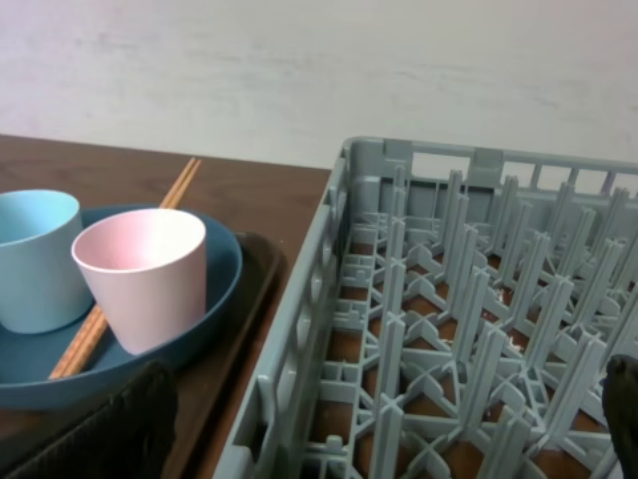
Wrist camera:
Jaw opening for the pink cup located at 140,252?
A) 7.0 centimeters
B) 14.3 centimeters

A) 7.0 centimeters

